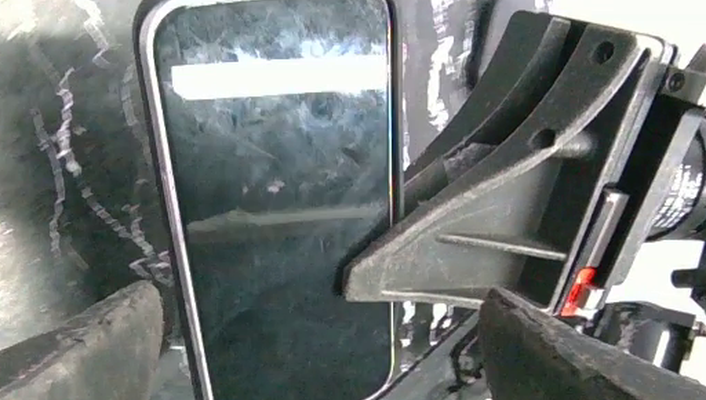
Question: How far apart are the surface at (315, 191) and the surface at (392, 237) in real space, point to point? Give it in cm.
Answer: 3.1 cm.

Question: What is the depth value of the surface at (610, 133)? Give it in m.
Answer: 0.198 m.

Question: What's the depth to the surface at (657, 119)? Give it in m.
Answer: 0.206 m.

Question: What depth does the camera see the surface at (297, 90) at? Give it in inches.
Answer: 6.5 in.

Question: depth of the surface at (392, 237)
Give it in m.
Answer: 0.192 m.

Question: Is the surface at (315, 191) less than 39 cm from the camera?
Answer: Yes.

